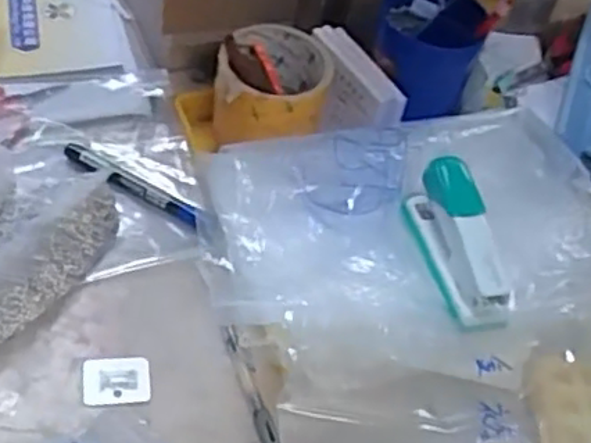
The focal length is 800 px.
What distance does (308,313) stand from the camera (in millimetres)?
512

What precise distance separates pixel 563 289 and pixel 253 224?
22.0 centimetres

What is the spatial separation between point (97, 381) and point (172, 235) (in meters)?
0.145

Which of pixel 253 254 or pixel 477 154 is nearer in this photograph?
pixel 253 254

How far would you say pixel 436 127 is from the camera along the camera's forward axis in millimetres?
640

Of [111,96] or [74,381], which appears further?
[111,96]

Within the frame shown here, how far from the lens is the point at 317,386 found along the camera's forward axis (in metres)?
0.536

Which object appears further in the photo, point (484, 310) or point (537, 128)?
point (537, 128)

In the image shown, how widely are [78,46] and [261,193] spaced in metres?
0.280

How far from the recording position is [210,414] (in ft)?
1.770

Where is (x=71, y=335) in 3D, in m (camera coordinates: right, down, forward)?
(-0.159, 0.081, 0.559)

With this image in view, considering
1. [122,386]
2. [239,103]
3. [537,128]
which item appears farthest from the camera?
[537,128]

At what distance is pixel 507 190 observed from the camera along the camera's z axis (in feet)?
2.137

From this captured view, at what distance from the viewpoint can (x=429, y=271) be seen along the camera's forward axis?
0.564 metres

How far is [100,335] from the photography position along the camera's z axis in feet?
1.847

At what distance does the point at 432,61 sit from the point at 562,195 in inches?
5.78

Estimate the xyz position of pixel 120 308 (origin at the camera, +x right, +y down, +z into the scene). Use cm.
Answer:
(-12.8, 6.4, 57.7)

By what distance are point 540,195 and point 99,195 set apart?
34.4 cm

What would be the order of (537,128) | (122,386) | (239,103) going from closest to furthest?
(122,386) < (239,103) < (537,128)

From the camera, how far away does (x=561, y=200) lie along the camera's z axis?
0.646 m

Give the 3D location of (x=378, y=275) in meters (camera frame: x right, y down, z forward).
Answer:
(0.055, 0.036, 0.539)

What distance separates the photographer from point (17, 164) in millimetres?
639

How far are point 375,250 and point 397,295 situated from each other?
0.145ft
